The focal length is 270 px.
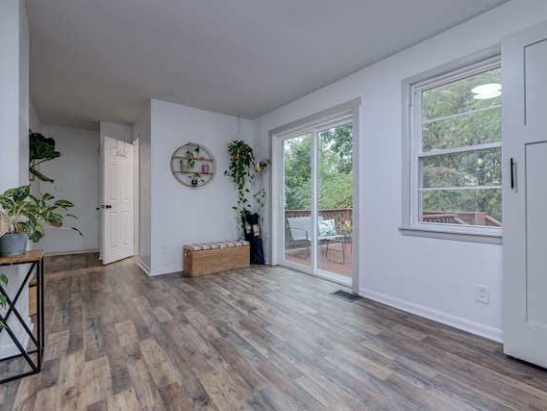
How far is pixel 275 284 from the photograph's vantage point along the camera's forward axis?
323 cm

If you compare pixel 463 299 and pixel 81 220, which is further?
pixel 81 220

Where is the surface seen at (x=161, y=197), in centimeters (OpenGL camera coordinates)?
(-155, 11, -377)

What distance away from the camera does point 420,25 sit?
207 centimetres

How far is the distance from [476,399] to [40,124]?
264 inches

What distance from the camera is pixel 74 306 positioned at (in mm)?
2600

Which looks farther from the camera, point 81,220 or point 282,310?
point 81,220

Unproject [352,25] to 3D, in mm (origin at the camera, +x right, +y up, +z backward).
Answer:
(624, 1419, -2097)

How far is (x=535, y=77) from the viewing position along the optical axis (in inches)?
62.7

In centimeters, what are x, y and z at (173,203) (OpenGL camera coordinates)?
(-142, 3, -387)

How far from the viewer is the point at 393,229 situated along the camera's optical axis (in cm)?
251

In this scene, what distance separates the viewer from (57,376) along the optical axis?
157cm

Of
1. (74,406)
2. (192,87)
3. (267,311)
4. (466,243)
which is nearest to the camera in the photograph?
(74,406)

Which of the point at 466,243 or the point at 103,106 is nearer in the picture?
the point at 466,243

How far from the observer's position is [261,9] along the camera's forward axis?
6.34 feet

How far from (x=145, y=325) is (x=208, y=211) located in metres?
2.17

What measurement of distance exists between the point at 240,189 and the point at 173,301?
2147 millimetres

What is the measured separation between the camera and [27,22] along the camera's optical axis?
2071 mm

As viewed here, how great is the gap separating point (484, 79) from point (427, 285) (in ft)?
5.58

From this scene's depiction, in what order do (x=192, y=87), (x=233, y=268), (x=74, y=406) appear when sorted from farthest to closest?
1. (x=233, y=268)
2. (x=192, y=87)
3. (x=74, y=406)

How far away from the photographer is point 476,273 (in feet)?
6.48

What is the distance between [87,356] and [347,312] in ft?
6.45

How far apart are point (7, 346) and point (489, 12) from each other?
396cm
